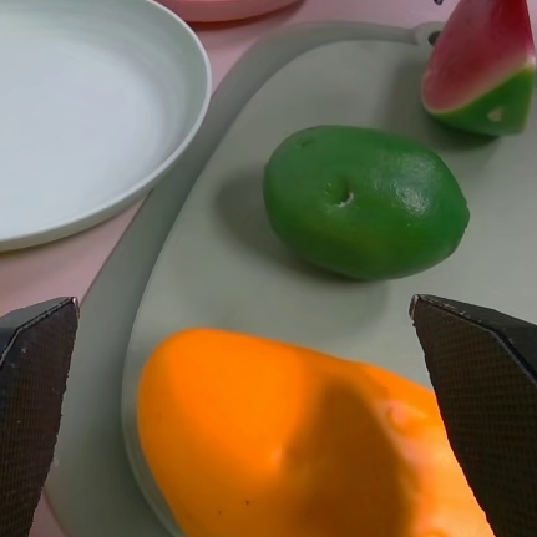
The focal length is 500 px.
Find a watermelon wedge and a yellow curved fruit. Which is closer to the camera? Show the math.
Watermelon wedge: at (477, 90), depth ≈ 19.9 cm
Yellow curved fruit: at (292, 455), depth ≈ 9.7 cm
Compare the depths: 9.7 < 19.9
Closer: yellow curved fruit
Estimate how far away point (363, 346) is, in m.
0.169
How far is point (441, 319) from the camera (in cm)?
9.3
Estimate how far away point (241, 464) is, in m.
0.097
